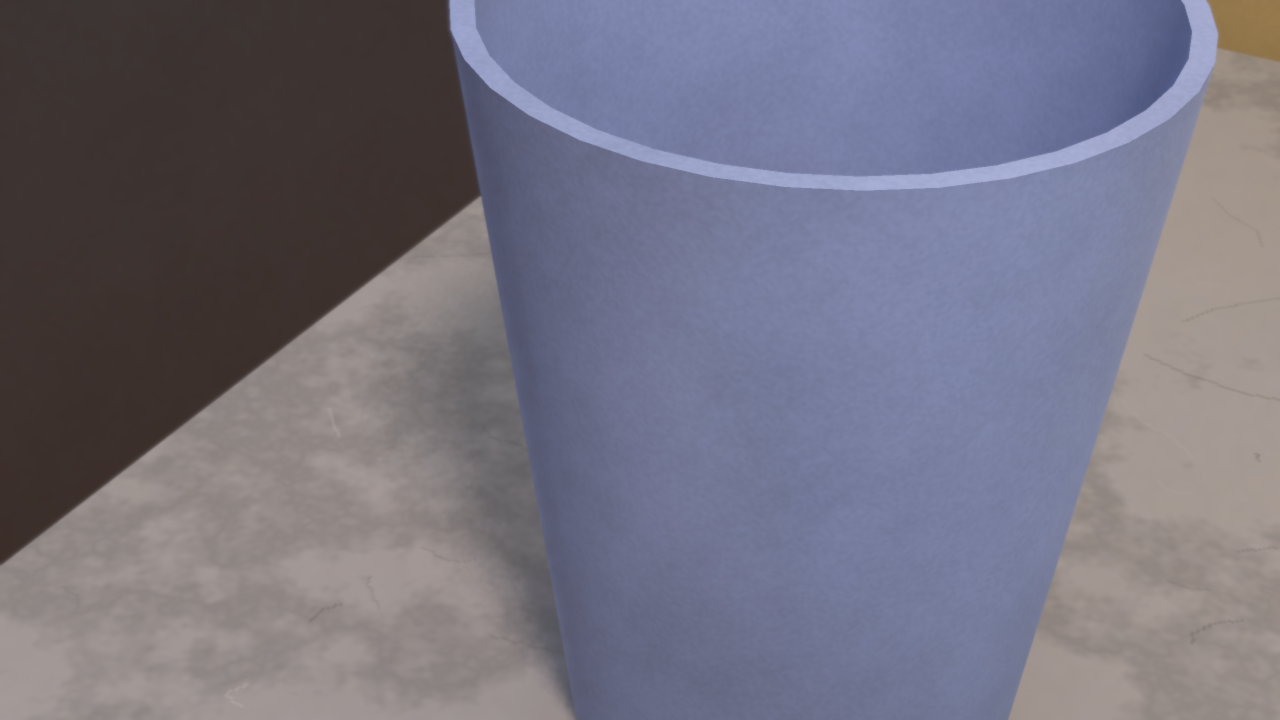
Prompt: Is the spot at (503, 85) out past 54 cm from the camera? (Y/N)
Response: N

Prompt: what is distance of the spot at (1166, 40) to the camera
(in cm)
Response: 27.1 cm

Prompt: Checking: how far is the spot at (1127, 355) from my camera right now (cm)?
Response: 40.2 cm

